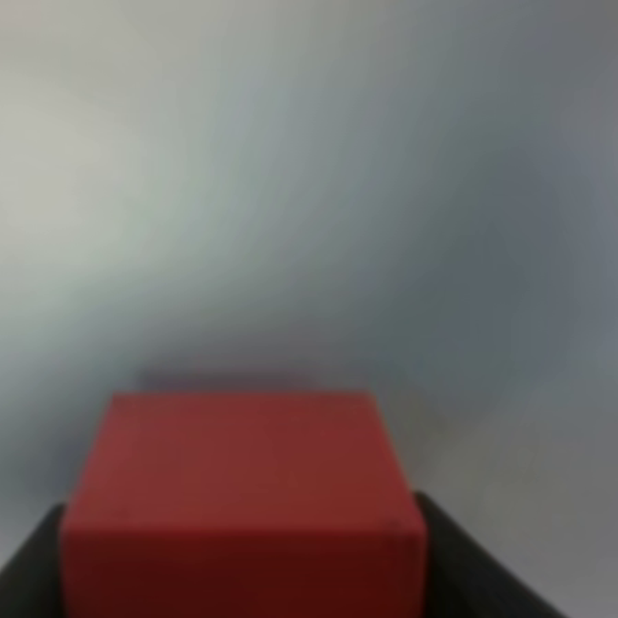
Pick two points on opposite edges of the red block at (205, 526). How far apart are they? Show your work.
Real span ≈ 4.3 cm
Opposite edges: (62, 526), (423, 526)
Apparent span = 423 − 62 = 361 px
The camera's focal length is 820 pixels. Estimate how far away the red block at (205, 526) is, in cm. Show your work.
Depth = focal length × real span ÷ apparent span = 820 × 4.3 ÷ 361 = 9.8 cm
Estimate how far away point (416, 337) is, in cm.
13.4
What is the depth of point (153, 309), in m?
0.135
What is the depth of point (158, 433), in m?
0.120
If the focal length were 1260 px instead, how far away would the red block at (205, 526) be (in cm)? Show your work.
Depth = focal length × real span ÷ apparent span = 1260 × 4.3 ÷ 361 = 15.0 cm
